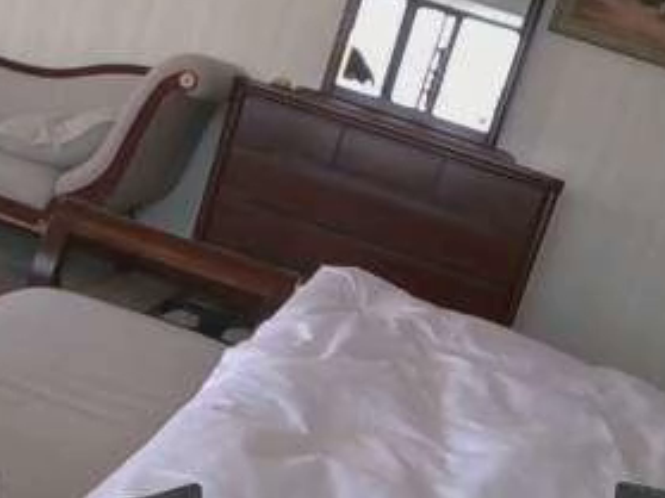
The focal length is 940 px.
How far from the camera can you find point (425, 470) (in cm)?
89.1

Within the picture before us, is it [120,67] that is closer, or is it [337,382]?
[337,382]

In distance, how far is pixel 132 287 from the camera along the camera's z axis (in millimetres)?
3216

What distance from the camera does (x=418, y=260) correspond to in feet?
10.204

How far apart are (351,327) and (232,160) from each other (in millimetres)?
1945

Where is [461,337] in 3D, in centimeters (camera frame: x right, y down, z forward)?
(20.4, 14.0, 147.7)

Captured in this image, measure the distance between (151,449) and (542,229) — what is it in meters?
2.454

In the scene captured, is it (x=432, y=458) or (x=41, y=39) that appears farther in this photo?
(x=41, y=39)

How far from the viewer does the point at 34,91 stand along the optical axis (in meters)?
3.455

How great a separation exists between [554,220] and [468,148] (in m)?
0.587

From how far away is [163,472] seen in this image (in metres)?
0.675

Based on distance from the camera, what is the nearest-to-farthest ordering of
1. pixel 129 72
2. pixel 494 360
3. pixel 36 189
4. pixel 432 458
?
pixel 432 458, pixel 494 360, pixel 36 189, pixel 129 72

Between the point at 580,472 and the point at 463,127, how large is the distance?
2571 millimetres

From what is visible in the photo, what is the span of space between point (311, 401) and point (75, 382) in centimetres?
47.0

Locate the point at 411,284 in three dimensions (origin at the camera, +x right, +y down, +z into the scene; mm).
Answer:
(265, 122, 3136)

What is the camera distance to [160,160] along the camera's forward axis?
316.9cm

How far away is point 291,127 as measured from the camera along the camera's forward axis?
3.104 m

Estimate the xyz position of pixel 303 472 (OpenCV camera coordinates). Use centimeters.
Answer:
(-2.3, 18.3, 76.4)

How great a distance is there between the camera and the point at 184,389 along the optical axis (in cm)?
137.8

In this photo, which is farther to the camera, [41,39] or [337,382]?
[41,39]

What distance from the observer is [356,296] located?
60.06 inches

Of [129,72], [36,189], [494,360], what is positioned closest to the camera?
[494,360]

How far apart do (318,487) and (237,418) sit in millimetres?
117
